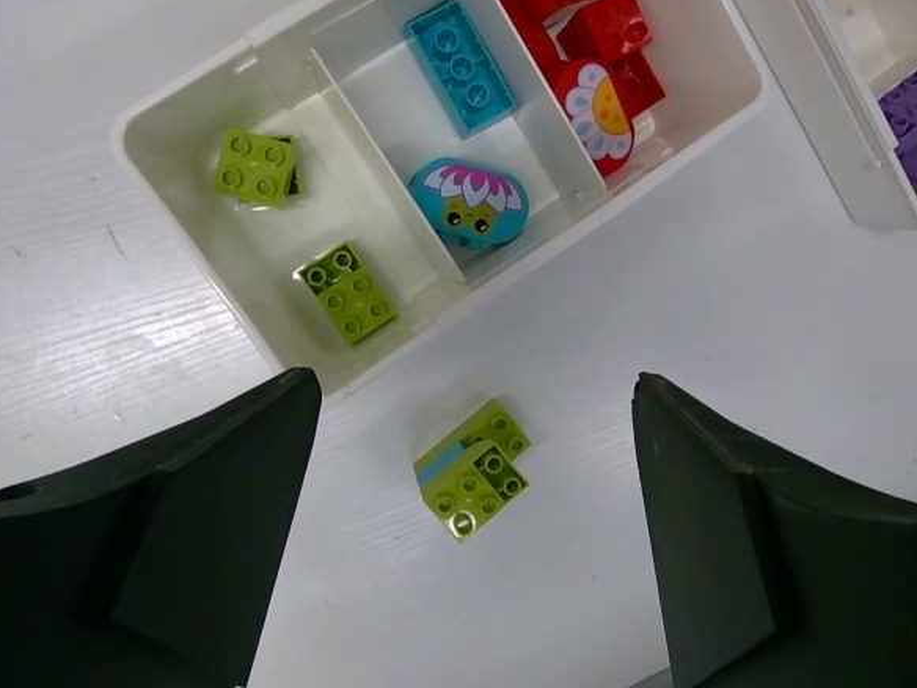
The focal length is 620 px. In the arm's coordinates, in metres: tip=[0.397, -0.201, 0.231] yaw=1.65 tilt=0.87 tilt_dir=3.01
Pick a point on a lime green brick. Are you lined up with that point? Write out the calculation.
Lime green brick: at (343, 283)
Spot straight below the gripper: (411, 343)
Gap right in the image ≈ -0.029 m
Gap up in the image ≈ 0.027 m
Image right, in the arm's axes = (cos(yaw), sin(yaw)) = (cos(1.65), sin(1.65)) = (-0.079, 0.997)
Image up, in the arm's axes = (-sin(yaw), cos(yaw)) = (-0.997, -0.079)
Move = gap right × image right + gap up × image up = -0.029 × (-0.079, 0.997) + 0.027 × (-0.997, -0.079) = (-0.025, -0.031) m
New position = tip + move = (0.397, -0.201) + (-0.025, -0.031) = (0.372, -0.232) m
Length of the move = √((-0.025)² + (-0.031)²) = 0.040 m
Lined up (within 0.02 m)? 0.040 ≥ 0.02, so no
